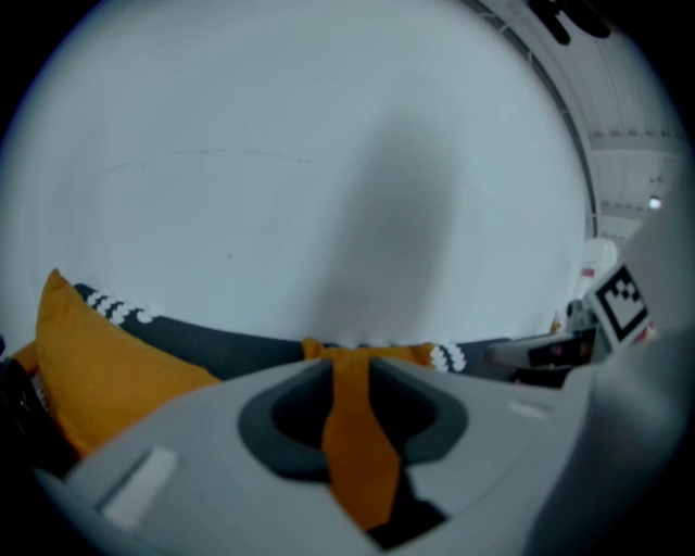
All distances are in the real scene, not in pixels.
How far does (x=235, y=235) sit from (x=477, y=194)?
478 millimetres

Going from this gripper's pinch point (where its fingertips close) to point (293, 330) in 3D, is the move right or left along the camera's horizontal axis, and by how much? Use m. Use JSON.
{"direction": "left", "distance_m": 0.102}

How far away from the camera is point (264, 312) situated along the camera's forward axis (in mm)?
246

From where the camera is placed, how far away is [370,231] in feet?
0.841

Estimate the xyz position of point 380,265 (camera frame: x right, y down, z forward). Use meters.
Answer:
(0.053, -0.023, 0.274)

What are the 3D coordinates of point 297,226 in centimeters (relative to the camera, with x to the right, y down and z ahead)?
(-7.7, -7.8, 22.9)

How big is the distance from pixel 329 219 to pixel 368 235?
66 mm

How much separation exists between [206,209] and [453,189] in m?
0.437

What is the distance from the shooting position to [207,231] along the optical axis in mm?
198

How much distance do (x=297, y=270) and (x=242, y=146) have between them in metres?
0.215

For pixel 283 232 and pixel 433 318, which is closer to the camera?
pixel 283 232

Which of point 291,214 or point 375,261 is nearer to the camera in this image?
point 291,214

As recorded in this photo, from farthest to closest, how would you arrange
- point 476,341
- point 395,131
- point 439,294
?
1. point 476,341
2. point 439,294
3. point 395,131

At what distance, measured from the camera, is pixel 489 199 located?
0.975 ft

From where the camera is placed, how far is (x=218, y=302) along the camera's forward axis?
8.82 inches

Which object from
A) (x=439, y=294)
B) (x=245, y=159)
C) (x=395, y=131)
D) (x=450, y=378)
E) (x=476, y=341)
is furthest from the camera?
(x=476, y=341)

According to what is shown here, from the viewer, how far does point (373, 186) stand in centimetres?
23.9

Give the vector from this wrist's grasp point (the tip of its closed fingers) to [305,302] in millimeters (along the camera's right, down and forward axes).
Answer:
(-78, -16, 149)

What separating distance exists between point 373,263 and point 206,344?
0.995 ft

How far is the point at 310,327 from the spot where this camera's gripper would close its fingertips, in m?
0.179

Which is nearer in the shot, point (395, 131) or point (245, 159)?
point (245, 159)

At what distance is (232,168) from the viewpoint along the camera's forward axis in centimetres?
18.6

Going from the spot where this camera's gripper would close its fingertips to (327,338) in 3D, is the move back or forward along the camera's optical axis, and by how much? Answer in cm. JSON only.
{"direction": "forward", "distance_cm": 17.2}

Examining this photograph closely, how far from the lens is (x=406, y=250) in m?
0.278

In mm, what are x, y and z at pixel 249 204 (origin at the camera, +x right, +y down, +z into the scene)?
(-146, -109, 206)

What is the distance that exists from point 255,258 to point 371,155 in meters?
0.245

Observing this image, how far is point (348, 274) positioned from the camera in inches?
10.40
